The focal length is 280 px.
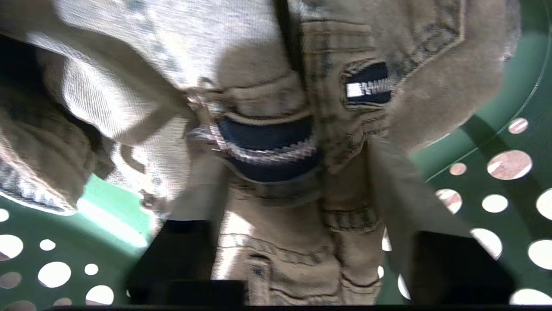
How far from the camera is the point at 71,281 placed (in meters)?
0.217

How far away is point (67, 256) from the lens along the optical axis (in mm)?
221

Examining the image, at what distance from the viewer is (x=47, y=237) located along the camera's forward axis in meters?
0.217

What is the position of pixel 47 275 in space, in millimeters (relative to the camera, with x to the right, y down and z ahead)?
(-181, 88, 211)

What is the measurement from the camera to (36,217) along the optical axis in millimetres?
213

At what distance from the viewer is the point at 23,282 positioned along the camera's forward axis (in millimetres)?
203

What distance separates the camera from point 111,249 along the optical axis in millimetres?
228

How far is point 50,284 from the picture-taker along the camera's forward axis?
210mm

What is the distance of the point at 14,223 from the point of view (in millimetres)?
209

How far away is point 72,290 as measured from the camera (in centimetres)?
21.5
